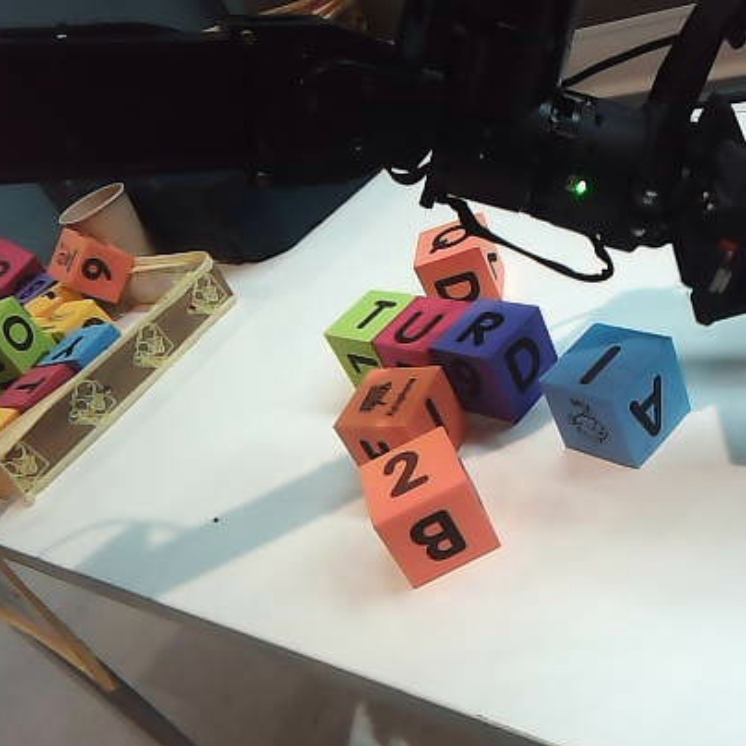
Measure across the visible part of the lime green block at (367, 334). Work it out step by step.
Actual size ≈ 6.4 cm
Opposite edges: (339, 360), (409, 296)
Apparent size = √((409 − 339)² + (360 − 296)²) = 95 px
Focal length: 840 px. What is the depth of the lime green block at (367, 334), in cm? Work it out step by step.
Depth = focal length × actual size ÷ apparent size = 840 × 6.4 ÷ 95 = 56.6 cm
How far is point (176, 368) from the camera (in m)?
0.73
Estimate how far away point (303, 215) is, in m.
0.84
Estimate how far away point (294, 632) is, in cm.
44.2
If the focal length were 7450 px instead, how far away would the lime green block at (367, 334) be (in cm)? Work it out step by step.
Depth = focal length × actual size ÷ apparent size = 7450 × 6.4 ÷ 95 = 501.9 cm
